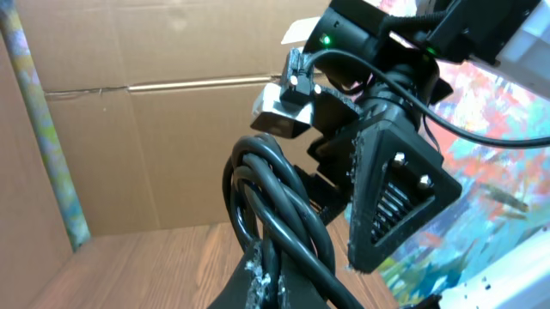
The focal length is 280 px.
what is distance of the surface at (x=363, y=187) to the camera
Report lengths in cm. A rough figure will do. around 16 centimetres
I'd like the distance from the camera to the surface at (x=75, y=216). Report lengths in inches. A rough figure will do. around 32 inches
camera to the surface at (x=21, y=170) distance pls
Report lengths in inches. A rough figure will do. around 25 inches
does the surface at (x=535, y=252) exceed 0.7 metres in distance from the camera no
